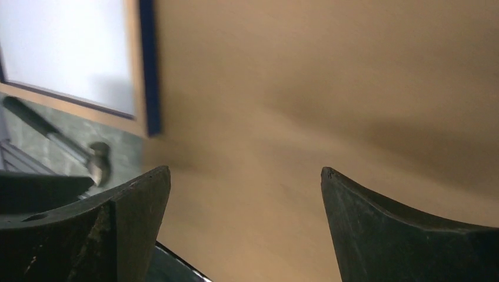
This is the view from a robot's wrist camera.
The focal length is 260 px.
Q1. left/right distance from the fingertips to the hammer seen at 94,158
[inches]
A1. 7.9 inches to the left

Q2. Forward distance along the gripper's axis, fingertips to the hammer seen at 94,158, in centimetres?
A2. 11.0 centimetres

